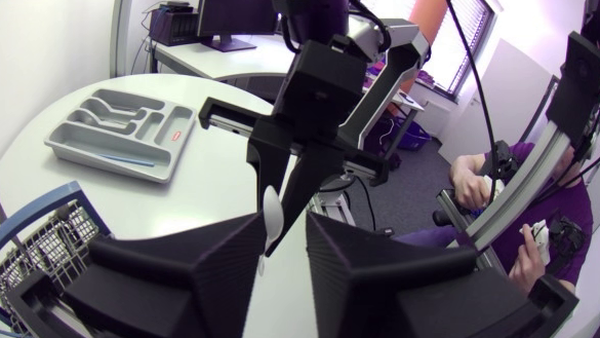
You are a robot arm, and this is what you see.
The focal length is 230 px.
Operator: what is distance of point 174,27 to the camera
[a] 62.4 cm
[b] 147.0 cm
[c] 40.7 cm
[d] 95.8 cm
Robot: [d] 95.8 cm
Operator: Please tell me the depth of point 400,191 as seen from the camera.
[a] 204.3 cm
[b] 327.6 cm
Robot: [a] 204.3 cm
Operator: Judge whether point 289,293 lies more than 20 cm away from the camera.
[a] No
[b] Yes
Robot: [b] Yes
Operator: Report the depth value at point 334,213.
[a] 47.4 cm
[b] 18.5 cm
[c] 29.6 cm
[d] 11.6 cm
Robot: [a] 47.4 cm
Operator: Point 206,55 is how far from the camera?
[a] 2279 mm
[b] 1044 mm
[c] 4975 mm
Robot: [b] 1044 mm
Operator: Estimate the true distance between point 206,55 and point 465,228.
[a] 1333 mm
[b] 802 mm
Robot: [a] 1333 mm
